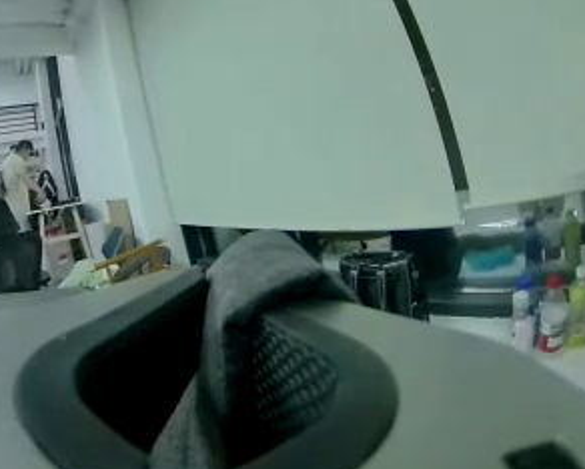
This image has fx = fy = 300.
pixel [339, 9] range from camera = 0.768 m
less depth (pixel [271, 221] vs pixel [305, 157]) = pixel [305, 157]
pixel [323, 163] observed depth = 1.055 m
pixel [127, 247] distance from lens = 1.960 m
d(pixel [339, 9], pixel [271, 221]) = 0.880 m
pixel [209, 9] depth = 1.081 m
